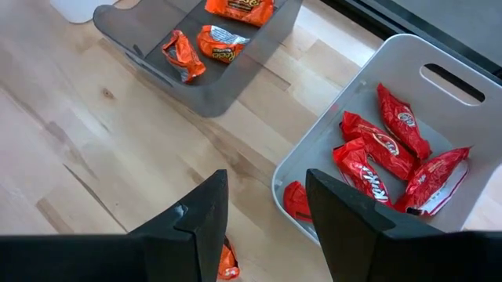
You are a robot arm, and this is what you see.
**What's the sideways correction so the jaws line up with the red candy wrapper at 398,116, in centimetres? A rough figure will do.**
right by 14 centimetres

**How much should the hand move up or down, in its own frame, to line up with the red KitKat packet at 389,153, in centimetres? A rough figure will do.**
down by 4 centimetres

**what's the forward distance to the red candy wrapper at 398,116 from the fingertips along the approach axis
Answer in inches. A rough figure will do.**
6 inches

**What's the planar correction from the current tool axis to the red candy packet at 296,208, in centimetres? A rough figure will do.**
right by 3 centimetres and down by 8 centimetres

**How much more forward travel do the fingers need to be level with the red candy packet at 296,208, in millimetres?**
99 millimetres

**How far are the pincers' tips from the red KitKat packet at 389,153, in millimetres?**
187 millimetres

